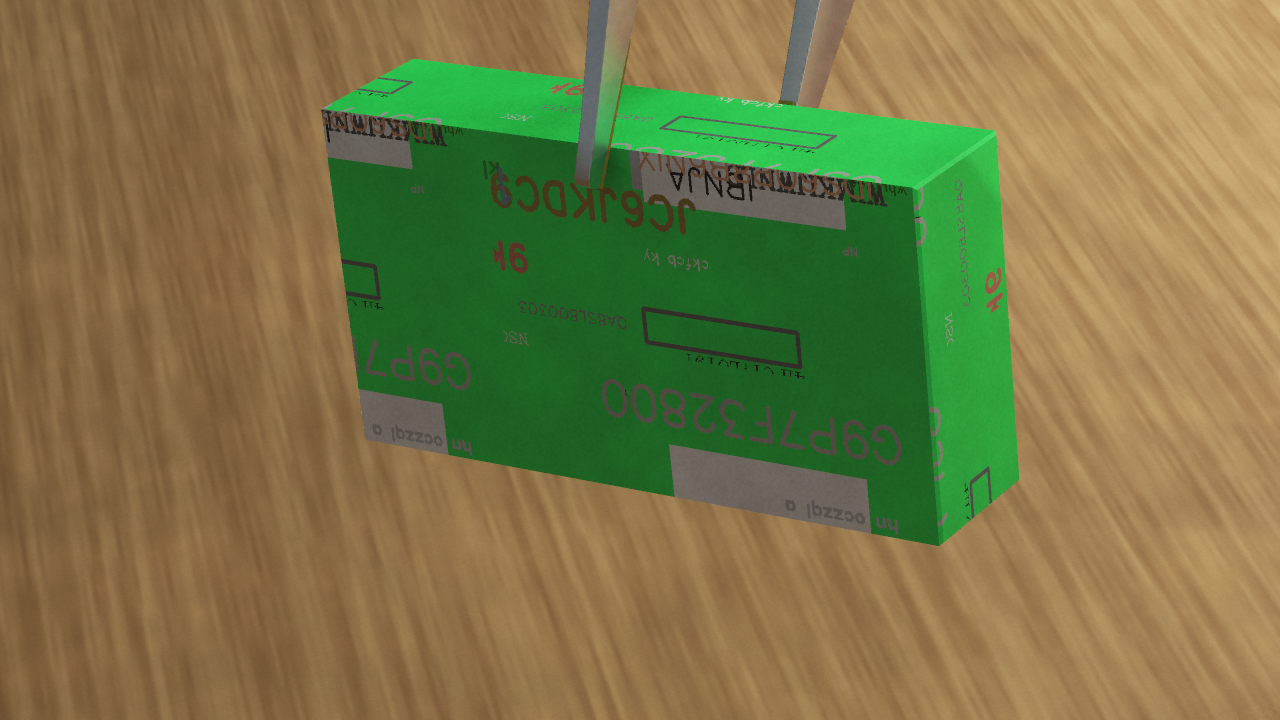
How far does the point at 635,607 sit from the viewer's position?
4.176ft

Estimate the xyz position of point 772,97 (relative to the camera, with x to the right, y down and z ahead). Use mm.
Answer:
(51, -100, 1580)

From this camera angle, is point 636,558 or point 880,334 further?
point 636,558

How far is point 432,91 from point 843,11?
0.11 metres

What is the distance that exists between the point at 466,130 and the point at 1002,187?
1.725ft

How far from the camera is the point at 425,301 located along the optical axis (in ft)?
3.39

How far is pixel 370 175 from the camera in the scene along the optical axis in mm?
1028

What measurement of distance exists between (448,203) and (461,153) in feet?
0.05

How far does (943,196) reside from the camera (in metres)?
0.95

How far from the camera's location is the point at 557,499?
1.33m

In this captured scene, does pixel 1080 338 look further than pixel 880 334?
Yes

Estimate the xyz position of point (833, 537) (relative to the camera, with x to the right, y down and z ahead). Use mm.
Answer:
(61, 56, 1300)

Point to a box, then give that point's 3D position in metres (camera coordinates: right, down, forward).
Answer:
[681, 295], at (0.010, -0.015, 0.988)

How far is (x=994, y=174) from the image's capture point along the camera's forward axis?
0.97 m

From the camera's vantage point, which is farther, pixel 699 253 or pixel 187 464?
pixel 187 464

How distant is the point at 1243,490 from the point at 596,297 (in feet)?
1.22

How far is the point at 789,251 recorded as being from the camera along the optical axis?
3.165ft

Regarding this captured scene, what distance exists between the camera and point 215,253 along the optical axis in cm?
149.8
